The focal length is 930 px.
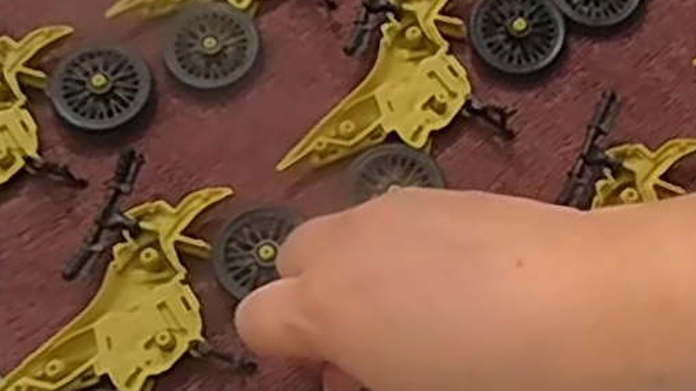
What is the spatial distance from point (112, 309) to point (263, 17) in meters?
0.130

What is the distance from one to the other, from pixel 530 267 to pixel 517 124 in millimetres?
125

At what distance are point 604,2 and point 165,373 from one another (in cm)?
21.8

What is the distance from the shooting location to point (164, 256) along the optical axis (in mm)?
324

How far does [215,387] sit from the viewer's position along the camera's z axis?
0.312 metres

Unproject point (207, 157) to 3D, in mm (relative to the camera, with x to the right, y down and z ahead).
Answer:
(-53, -14, 348)

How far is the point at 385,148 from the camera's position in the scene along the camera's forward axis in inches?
13.38

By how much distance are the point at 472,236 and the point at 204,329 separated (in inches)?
4.48

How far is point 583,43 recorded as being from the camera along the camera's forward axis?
1.185 ft

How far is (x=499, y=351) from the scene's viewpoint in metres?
0.227

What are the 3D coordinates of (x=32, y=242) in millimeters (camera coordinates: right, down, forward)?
(-113, 17, 337)

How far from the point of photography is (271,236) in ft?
1.066

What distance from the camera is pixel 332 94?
357 mm

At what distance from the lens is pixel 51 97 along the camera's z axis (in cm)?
35.2

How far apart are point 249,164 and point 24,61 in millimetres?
97

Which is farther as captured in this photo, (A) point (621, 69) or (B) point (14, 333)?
(A) point (621, 69)

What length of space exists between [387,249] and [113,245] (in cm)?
11.9

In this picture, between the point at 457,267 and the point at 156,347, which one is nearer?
the point at 457,267

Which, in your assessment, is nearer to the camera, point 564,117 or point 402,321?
point 402,321

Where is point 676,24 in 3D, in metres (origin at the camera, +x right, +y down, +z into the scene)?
(0.131, -0.068, 0.364)

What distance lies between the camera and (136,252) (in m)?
0.324

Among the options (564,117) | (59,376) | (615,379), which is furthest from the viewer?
(564,117)

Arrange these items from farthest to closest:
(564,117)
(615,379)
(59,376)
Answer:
(564,117) > (59,376) > (615,379)
